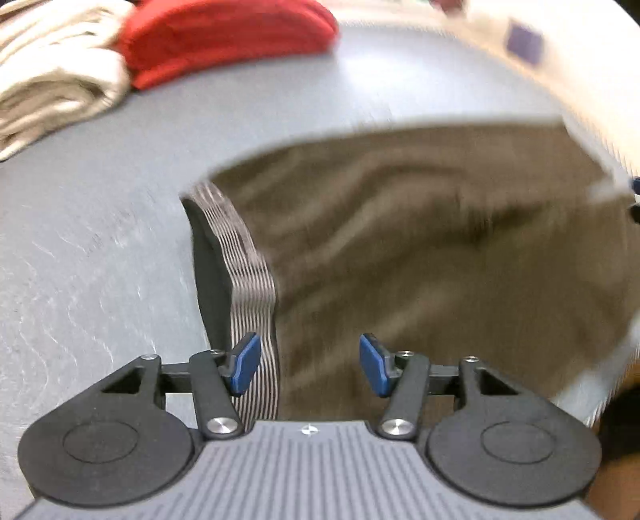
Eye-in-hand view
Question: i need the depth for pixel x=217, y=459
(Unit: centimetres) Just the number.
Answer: 4.9

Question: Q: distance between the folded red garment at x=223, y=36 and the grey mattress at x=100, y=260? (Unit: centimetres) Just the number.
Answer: 60.3

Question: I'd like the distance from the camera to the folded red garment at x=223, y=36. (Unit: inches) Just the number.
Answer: 21.0

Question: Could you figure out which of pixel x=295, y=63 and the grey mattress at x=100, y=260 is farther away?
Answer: pixel x=295, y=63

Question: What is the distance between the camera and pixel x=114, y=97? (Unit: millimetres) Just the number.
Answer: 499

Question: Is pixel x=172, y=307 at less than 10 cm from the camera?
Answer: No

